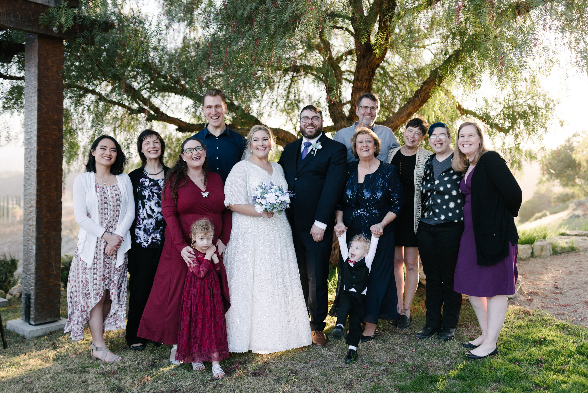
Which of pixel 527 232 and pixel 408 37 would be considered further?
pixel 527 232

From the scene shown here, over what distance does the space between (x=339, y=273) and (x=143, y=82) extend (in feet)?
11.4

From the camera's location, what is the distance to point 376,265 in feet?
12.1

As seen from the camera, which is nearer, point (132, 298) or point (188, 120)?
point (132, 298)

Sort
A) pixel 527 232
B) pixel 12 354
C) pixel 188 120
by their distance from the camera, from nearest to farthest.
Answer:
1. pixel 12 354
2. pixel 188 120
3. pixel 527 232

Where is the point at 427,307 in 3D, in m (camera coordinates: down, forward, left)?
(1.07, 3.91, -1.29)

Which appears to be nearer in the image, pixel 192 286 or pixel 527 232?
pixel 192 286

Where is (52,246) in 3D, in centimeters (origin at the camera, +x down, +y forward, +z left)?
(53, 429, 255)

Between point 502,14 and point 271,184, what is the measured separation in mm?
2351

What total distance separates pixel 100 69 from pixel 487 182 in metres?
4.42

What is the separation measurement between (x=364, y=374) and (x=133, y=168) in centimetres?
495

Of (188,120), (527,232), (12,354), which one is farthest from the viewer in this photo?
(527,232)

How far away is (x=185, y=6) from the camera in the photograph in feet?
14.0

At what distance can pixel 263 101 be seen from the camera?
17.3 ft

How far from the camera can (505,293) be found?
3.21 metres

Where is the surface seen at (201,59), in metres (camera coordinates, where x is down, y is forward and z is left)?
(-1.50, 4.44, 1.01)

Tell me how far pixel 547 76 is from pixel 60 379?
505 cm

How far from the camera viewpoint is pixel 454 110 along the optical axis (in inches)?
209

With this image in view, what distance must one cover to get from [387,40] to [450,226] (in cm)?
227

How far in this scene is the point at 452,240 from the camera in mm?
3596

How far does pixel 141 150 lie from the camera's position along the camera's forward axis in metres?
3.69

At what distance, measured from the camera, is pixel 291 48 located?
12.4 ft

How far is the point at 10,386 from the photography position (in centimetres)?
299
